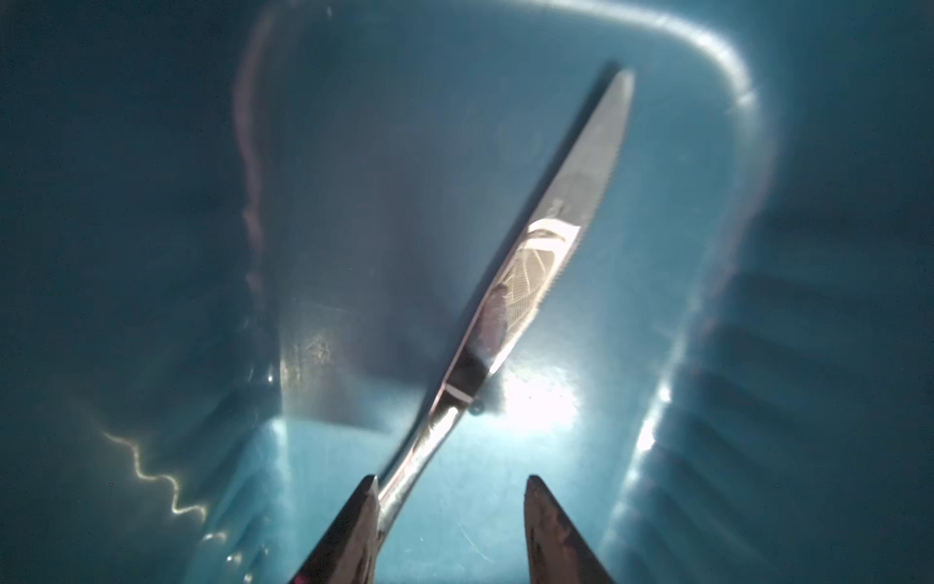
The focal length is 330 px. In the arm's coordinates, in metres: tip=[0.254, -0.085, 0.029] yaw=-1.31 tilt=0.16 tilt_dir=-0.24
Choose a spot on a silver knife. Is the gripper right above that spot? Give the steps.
Silver knife: pixel (550, 222)
Going straight down, the gripper lands at: (446, 445)
Gap right in the image ≈ 0.030 m
Gap up in the image ≈ 0.070 m
Image right, in the arm's axes = (cos(yaw), sin(yaw)) = (cos(-1.31), sin(-1.31)) = (0.258, -0.966)
Image up, in the arm's axes = (-sin(yaw), cos(yaw)) = (0.966, 0.258)
Move = gap right · image right + gap up · image up = 0.030 · (0.258, -0.966) + 0.070 · (0.966, 0.258) = (0.075, -0.011) m
Target = tip + move = (0.254, -0.085) + (0.075, -0.011) = (0.329, -0.096) m
Length of the move = √(0.075² + (-0.011)²) = 0.076 m
Lined up (within 0.02 m)? 0.076 ≥ 0.02, so no
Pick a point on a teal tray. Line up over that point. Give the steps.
Teal tray: pixel (709, 45)
Going straight down, the gripper lands at: (446, 445)
Gap right in the image ≈ 0.066 m
Gap up in the image ≈ 0.111 m
Image right, in the arm's axes = (cos(yaw), sin(yaw)) = (cos(-1.31), sin(-1.31)) = (0.258, -0.966)
Image up, in the arm's axes = (-sin(yaw), cos(yaw)) = (0.966, 0.258)
Move = gap right · image right + gap up · image up = 0.066 · (0.258, -0.966) + 0.111 · (0.966, 0.258) = (0.124, -0.035) m
Target = tip + move = (0.254, -0.085) + (0.124, -0.035) = (0.378, -0.120) m
Length of the move = √(0.124² + (-0.035)²) = 0.129 m
Already lined up (within 0.02 m)? 0.129 ≥ 0.02, so no
